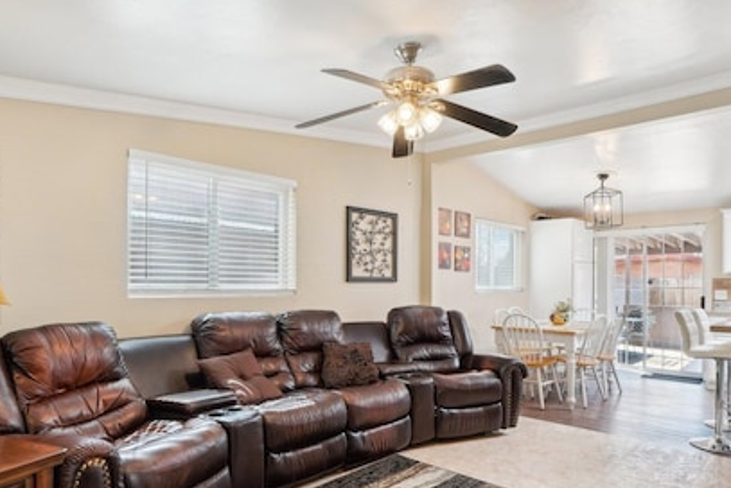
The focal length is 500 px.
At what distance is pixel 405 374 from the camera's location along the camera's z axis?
399 cm

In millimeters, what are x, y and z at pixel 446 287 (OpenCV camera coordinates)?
(950, 531, 5743)

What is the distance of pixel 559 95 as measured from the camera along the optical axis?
4024mm

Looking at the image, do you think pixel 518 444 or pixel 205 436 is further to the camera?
pixel 518 444

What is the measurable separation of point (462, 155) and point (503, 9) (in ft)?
8.47

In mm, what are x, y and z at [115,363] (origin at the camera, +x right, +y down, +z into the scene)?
(-1492, 724, 2948)

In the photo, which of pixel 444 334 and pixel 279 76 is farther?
pixel 444 334

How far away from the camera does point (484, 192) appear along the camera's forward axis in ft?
21.7

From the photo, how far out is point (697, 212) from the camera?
258 inches

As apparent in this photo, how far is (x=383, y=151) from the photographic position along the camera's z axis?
523 centimetres

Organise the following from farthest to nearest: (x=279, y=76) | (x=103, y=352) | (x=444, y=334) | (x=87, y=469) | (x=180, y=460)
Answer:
(x=444, y=334)
(x=279, y=76)
(x=103, y=352)
(x=180, y=460)
(x=87, y=469)

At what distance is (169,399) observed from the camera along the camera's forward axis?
2923 mm

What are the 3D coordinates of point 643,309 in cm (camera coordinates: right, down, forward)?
(407, 97, 708)

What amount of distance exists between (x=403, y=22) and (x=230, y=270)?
2405 millimetres

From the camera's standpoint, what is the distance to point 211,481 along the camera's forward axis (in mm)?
2429

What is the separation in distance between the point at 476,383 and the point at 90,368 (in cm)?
272

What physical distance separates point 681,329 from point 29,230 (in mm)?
5173

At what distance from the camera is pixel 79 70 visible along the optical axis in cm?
326

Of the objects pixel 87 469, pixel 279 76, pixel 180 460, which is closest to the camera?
pixel 87 469

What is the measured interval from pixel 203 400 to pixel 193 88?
2.19m

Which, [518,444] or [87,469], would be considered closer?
[87,469]

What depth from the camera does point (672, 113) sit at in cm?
384

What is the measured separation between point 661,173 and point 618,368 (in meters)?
2.92
